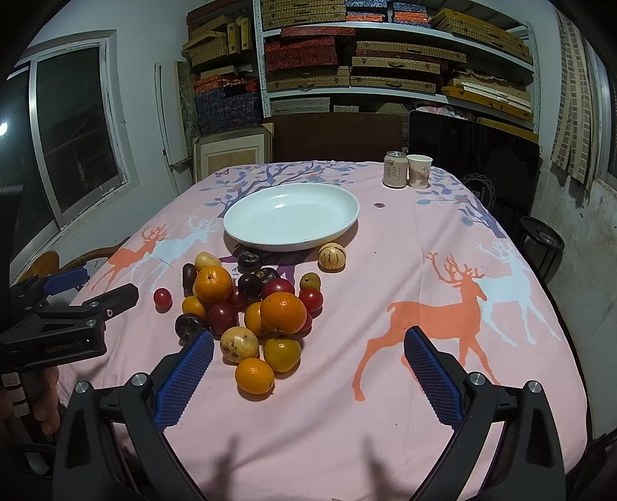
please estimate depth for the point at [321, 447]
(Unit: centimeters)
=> 15.7 cm, roughly.
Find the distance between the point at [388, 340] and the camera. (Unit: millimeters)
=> Depth: 236 mm.
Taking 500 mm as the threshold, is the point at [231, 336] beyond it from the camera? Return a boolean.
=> false
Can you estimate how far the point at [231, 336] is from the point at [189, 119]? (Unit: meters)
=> 1.880 m
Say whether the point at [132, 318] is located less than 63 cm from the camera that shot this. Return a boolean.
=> true
